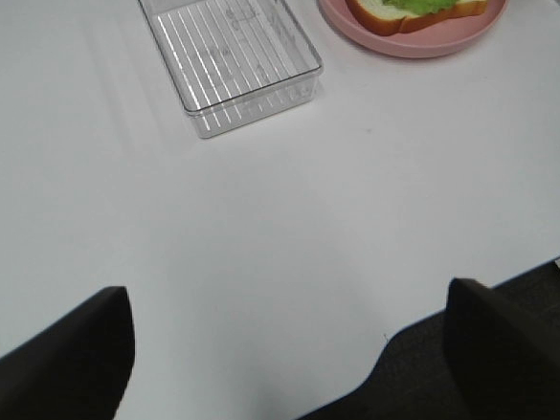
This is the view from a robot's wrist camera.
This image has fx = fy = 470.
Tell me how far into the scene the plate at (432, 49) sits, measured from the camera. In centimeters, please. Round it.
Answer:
46 cm.
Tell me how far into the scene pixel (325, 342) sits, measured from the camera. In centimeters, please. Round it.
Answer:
37 cm.
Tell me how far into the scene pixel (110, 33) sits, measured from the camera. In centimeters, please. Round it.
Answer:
50 cm.
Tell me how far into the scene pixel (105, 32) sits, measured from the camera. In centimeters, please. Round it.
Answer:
51 cm.
